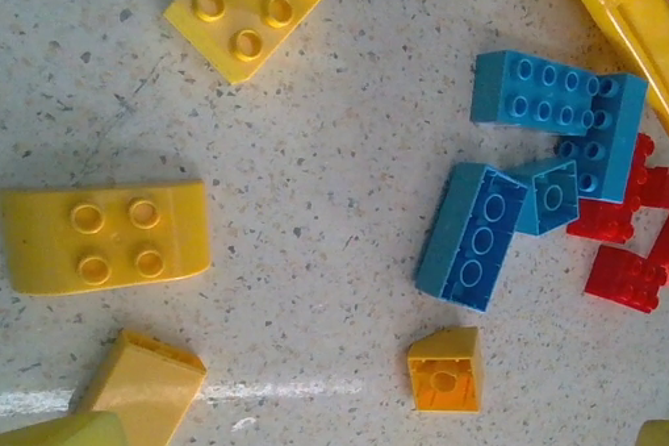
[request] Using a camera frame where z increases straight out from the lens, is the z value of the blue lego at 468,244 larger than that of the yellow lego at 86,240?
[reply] yes
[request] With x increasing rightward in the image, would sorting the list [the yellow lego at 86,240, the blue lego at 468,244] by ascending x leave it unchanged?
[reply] yes
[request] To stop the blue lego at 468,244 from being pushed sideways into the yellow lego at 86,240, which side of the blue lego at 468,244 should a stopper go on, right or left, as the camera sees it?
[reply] left
